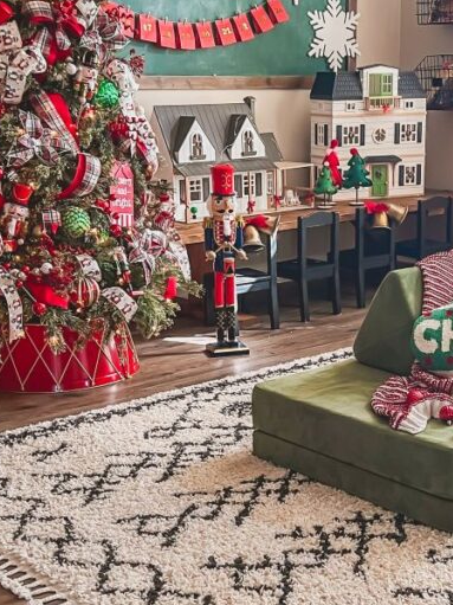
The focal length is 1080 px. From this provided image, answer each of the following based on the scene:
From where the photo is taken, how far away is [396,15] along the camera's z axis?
276 inches

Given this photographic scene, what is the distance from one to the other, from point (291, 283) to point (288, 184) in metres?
0.59

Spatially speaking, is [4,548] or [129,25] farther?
[129,25]

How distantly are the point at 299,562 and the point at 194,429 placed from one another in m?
1.16

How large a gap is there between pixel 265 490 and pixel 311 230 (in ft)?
11.7

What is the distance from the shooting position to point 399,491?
3.03 metres

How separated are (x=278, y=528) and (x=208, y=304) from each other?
258 centimetres

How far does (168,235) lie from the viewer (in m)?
4.52

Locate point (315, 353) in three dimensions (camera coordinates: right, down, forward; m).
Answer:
(0.41, 0.23, 4.95)

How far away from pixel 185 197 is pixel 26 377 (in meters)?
1.43

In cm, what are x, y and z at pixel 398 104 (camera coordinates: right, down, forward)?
(102, -117, 632)

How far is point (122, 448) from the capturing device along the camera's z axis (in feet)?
12.2

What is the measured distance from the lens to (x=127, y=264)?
4354mm

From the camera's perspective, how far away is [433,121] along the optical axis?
6.85 m

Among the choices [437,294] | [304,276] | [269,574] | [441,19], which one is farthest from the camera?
[441,19]

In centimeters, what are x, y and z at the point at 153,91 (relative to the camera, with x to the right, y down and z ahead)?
(-39, -112, 573)

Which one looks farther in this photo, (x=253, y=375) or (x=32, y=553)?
(x=253, y=375)

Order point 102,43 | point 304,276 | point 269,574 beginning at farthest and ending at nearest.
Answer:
point 304,276
point 102,43
point 269,574

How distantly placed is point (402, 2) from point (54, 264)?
3823 millimetres

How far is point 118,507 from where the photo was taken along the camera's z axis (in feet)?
10.6

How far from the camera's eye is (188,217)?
17.8 ft

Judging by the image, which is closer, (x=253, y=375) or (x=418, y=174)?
(x=253, y=375)

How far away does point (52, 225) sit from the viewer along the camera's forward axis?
417 cm
